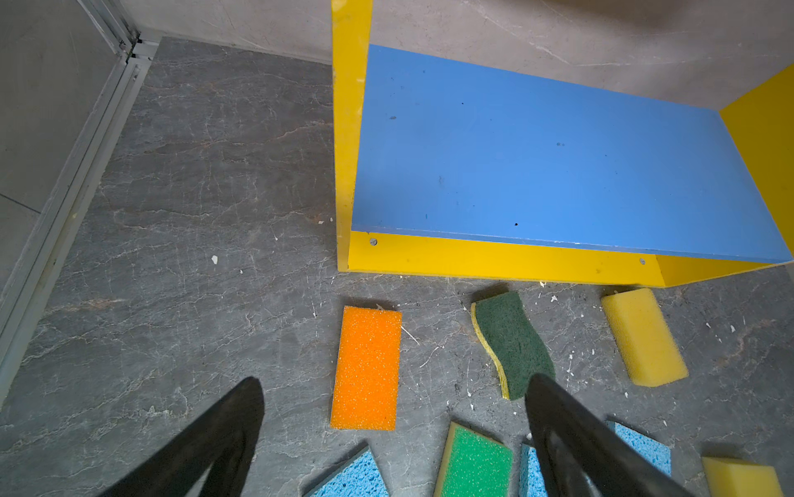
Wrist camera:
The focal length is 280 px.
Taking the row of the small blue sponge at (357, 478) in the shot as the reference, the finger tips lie above it.
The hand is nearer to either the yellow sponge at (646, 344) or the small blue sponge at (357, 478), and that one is the small blue sponge.
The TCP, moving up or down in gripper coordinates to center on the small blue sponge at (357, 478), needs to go 23.6 centimeters down.
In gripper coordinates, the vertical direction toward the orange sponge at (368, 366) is down.
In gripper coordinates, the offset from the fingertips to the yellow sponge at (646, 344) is 33.4 centimeters right, 19.8 centimeters down and 20.8 centimeters forward.
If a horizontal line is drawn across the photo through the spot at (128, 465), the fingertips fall above it.
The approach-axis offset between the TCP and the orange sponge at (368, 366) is 15.1 centimeters.
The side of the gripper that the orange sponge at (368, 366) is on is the left.
